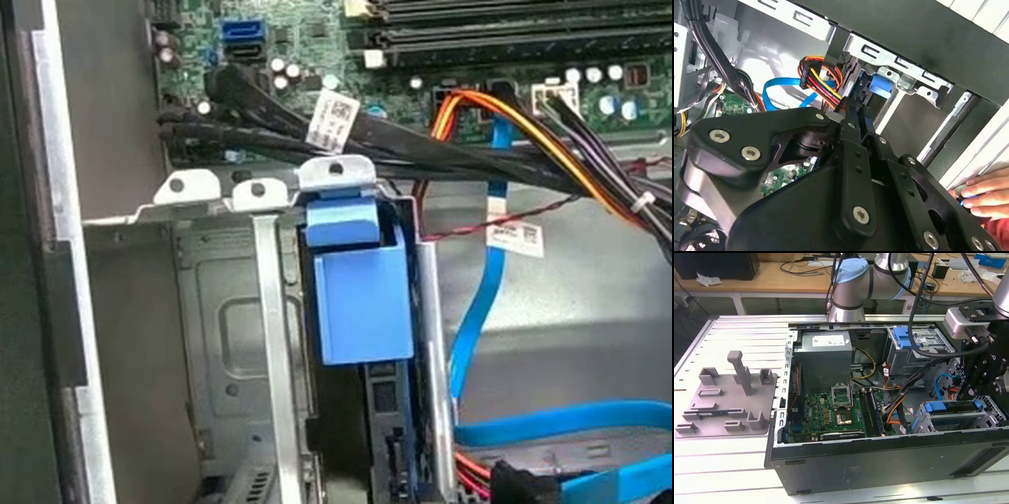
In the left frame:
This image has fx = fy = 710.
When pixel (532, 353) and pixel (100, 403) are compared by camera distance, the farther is pixel (532, 353).
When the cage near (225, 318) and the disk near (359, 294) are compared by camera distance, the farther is the cage.
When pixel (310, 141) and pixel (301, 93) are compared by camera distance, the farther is pixel (301, 93).
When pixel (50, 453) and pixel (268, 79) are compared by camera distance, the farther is pixel (268, 79).
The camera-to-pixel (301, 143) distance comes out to 0.243m.
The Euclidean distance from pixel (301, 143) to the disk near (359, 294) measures 0.093m.
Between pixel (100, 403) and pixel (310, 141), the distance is 0.116m.
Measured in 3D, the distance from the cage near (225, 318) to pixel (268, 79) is 0.108m.
